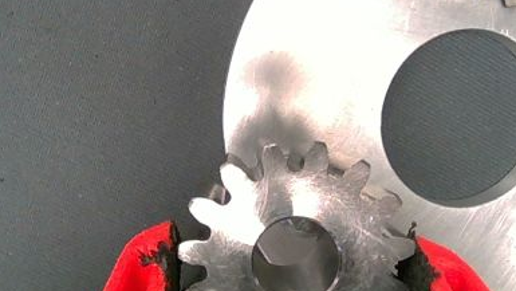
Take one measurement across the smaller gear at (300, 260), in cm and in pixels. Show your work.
Physical size ≈ 3.5 cm
Edges: (196, 240), (397, 279)
Size in pixels = √((397 − 196)² + (279 − 240)²) = 205 px
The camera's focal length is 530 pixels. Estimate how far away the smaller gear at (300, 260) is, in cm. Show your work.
Distance = focal length × physical size ÷ size in pixels = 530 × 3.5 ÷ 205 = 9.0 cm
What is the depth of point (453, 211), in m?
0.153
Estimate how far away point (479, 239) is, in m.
0.155
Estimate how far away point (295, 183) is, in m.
0.088
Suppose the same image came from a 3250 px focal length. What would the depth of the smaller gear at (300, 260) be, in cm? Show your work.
Distance = focal length × physical size ÷ size in pixels = 3250 × 3.5 ÷ 205 = 55.5 cm
